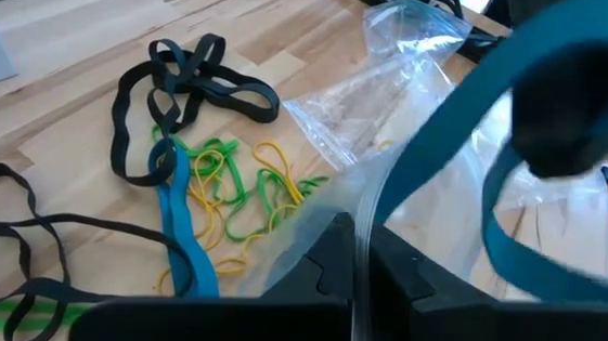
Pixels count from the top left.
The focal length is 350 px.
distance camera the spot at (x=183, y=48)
438 mm
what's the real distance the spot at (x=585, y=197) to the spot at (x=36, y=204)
582 mm
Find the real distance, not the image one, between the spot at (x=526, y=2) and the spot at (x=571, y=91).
40 mm
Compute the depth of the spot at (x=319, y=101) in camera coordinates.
429 mm
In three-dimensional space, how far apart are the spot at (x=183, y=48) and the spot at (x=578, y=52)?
434 mm
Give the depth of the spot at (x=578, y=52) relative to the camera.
84 mm
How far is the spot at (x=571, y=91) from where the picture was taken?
86 mm
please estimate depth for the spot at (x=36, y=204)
284 mm
